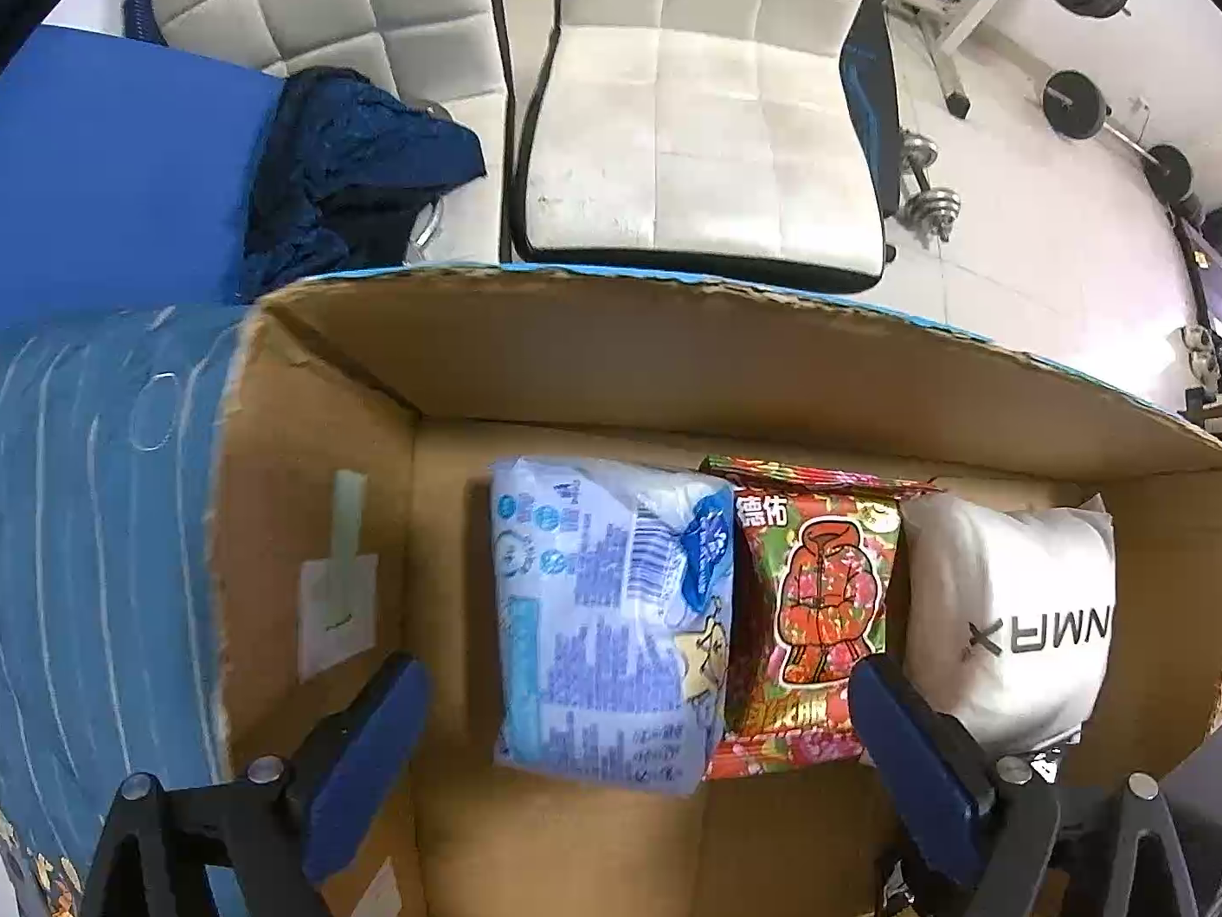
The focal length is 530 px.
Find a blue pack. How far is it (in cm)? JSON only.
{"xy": [612, 621], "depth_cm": 14.2}
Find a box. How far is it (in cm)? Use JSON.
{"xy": [720, 365], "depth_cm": 11.9}
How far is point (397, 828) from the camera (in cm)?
16.1
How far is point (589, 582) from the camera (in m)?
0.143
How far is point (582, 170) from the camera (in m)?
0.503
